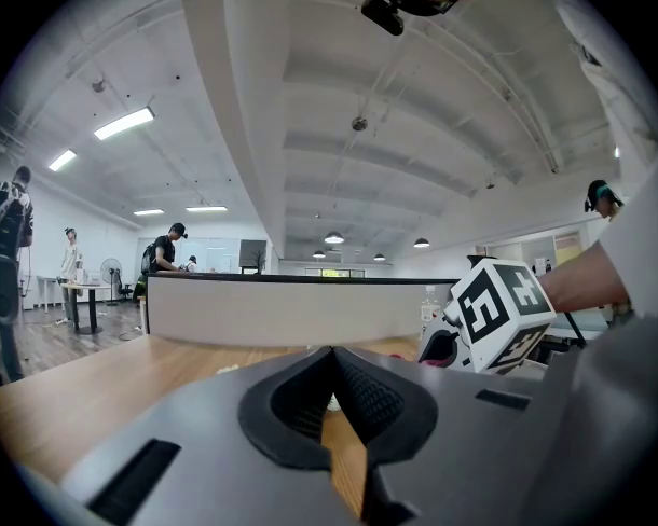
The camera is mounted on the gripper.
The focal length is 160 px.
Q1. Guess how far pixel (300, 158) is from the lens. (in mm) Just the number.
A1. 3074

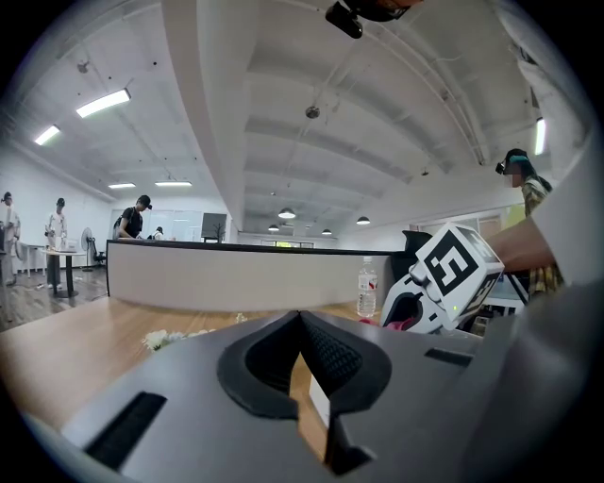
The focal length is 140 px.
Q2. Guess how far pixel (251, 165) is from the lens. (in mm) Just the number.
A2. 3627

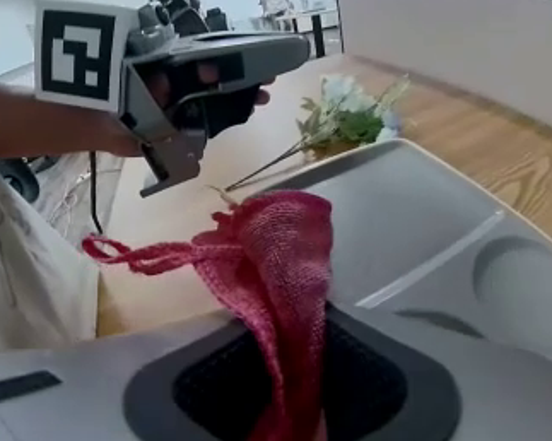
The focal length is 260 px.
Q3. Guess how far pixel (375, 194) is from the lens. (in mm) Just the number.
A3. 219

